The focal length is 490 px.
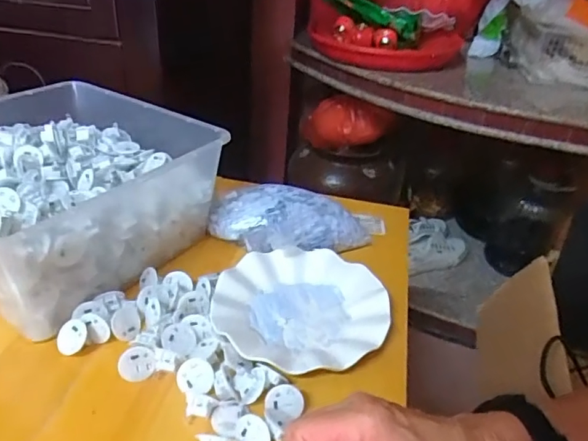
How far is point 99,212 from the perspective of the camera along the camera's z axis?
0.465 metres

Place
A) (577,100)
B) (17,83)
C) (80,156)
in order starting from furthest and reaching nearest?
(577,100) → (17,83) → (80,156)

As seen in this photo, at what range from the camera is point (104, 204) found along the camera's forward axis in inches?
18.39

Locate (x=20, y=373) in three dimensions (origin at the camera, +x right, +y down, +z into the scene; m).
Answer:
(-0.252, 0.141, 0.452)

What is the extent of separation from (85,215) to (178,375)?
169 mm

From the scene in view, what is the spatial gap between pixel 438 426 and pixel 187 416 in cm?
22.0

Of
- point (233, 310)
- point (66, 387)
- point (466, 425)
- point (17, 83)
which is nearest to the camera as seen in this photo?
point (466, 425)

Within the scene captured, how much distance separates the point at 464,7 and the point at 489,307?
0.827 metres

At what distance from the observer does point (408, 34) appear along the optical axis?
109.8 centimetres

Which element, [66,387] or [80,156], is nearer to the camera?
[66,387]

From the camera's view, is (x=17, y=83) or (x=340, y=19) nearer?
(x=17, y=83)

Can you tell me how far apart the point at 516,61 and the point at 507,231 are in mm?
472

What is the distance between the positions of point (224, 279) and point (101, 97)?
336 mm

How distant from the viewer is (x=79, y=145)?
0.615 meters

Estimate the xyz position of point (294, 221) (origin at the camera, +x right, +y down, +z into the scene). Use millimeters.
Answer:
(1, 1, 615)

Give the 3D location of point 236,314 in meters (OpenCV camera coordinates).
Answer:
(-0.060, 0.098, 0.510)

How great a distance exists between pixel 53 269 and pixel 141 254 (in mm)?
112

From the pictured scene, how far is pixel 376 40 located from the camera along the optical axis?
108.1 centimetres

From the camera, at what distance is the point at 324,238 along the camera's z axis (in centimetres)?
61.2

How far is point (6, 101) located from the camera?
2.082ft

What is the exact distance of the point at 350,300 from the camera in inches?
21.48

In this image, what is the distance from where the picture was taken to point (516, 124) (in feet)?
3.024

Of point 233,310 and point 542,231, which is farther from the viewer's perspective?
point 542,231
